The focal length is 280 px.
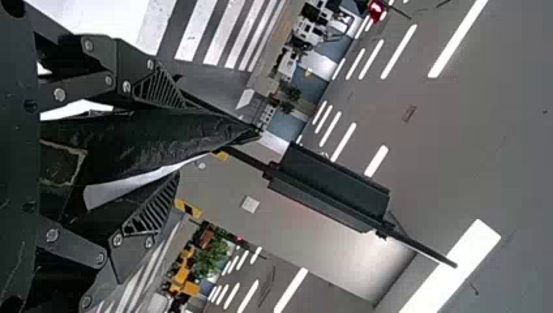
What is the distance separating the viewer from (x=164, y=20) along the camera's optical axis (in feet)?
6.433

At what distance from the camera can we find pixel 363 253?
2.526 metres

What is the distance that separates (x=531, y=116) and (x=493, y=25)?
1.662 meters

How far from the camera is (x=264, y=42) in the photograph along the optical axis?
5.729m

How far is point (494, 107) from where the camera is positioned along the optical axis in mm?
2499

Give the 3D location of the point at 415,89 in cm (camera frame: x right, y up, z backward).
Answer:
(211.8, 100.9, -430.8)

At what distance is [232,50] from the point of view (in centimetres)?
392.0

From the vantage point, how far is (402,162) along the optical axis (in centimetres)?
359.0

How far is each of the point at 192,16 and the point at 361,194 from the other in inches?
75.81

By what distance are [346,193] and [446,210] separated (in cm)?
130.9

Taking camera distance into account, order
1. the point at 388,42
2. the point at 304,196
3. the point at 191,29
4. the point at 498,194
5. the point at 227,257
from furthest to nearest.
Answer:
1. the point at 227,257
2. the point at 388,42
3. the point at 191,29
4. the point at 498,194
5. the point at 304,196

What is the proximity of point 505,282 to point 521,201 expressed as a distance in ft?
1.780

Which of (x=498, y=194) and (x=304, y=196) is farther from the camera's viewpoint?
(x=498, y=194)

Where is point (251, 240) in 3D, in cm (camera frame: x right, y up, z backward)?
(-23.7, -77.7, -255.7)

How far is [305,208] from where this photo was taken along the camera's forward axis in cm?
245.6

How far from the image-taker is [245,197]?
2472mm

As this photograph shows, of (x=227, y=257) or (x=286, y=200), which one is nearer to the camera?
(x=286, y=200)

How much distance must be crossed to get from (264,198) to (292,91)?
10707 millimetres

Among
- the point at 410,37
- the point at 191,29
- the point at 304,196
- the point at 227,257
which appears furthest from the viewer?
the point at 227,257

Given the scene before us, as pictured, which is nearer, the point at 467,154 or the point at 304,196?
the point at 304,196

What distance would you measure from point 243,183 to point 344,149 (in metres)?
4.255

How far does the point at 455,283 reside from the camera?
1994 mm

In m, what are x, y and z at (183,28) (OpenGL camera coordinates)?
(-0.761, 1.031, -2.275)
